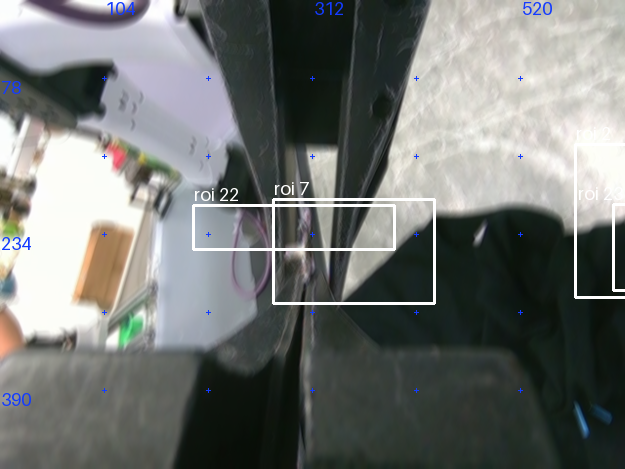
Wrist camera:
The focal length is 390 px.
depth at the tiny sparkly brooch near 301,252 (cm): 14.0
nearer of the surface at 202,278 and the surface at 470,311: surface at 470,311
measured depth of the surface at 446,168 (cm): 45.1
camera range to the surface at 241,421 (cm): 5.0
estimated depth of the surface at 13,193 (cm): 232.6
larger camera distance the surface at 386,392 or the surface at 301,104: surface at 301,104
